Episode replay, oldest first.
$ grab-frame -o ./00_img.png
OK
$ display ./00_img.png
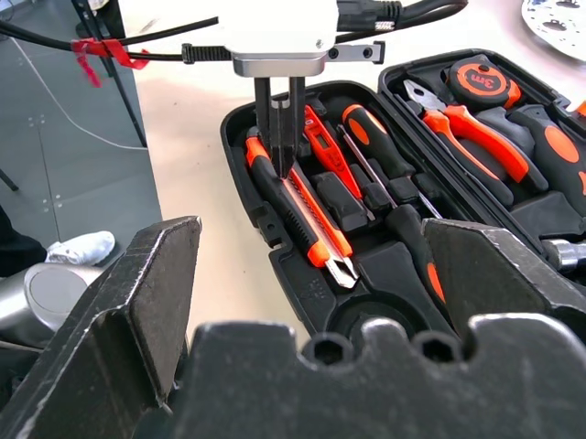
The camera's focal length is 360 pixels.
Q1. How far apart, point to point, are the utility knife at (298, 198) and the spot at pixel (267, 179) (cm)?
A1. 2.5 centimeters

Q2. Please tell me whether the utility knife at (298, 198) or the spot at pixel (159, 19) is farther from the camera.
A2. the spot at pixel (159, 19)

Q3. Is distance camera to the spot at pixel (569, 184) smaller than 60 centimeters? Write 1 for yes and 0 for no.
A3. 1

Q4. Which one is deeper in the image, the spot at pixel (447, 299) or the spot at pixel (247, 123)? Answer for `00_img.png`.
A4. the spot at pixel (247, 123)

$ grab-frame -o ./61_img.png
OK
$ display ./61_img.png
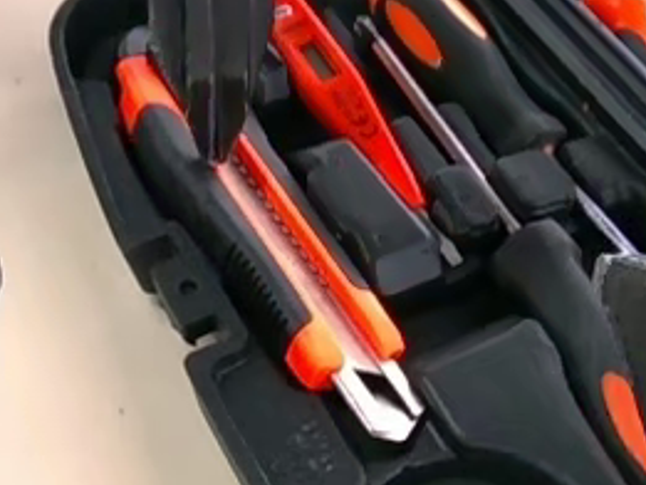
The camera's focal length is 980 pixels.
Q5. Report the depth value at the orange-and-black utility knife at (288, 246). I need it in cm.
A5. 25.3 centimeters

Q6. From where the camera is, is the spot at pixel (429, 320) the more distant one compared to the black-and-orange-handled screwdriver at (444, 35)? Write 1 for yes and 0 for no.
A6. 0

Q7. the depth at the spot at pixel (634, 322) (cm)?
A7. 10.1 centimeters

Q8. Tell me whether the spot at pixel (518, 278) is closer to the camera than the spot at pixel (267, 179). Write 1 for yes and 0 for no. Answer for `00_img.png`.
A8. 1

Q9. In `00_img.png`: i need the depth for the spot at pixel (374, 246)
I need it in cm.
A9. 24.1 centimeters

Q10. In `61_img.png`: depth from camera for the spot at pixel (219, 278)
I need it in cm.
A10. 24.4 centimeters

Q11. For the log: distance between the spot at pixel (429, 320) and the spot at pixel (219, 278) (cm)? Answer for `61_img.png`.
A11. 5.4 centimeters

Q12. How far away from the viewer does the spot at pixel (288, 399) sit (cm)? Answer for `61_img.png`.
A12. 22.2 centimeters

